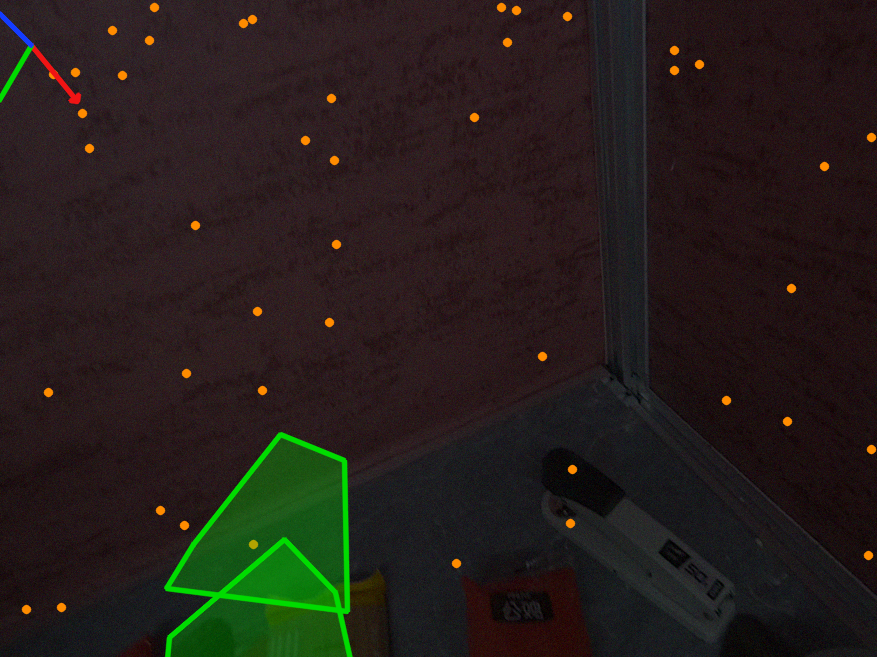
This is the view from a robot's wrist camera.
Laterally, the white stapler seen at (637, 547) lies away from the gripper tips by 11.4 cm to the right.
